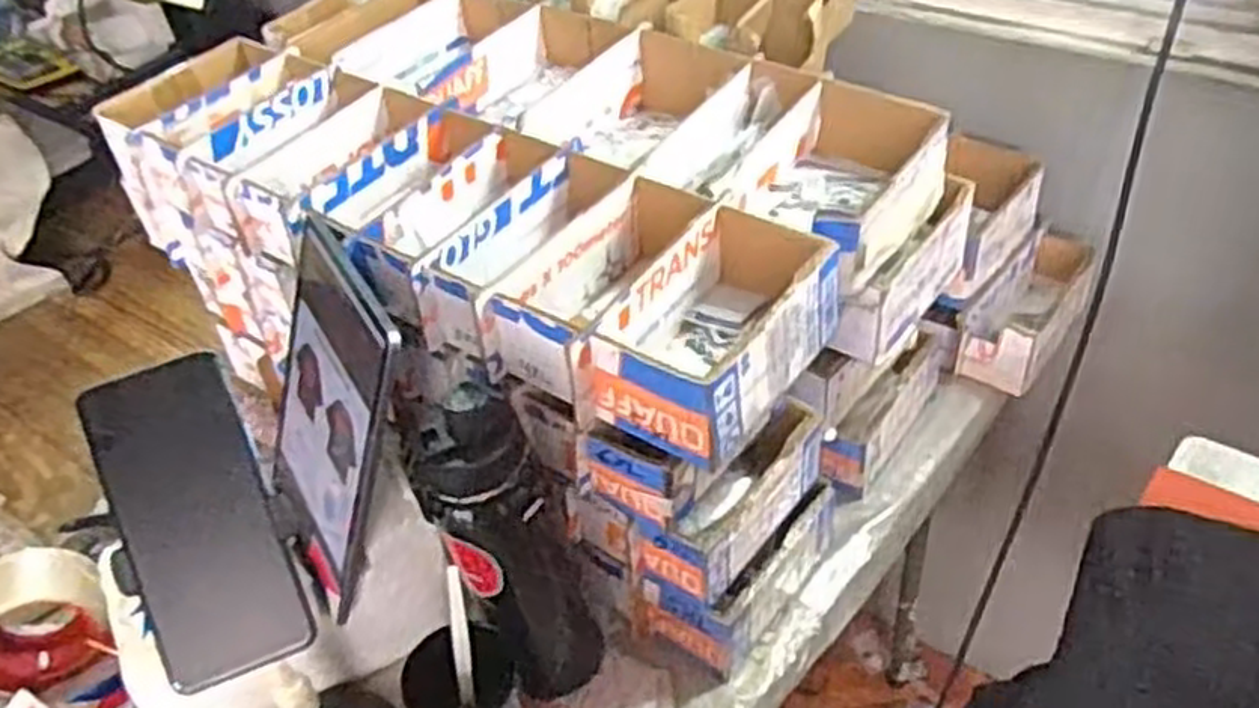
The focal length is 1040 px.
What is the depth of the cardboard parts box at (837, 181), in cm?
75.5
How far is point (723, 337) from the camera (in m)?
0.623
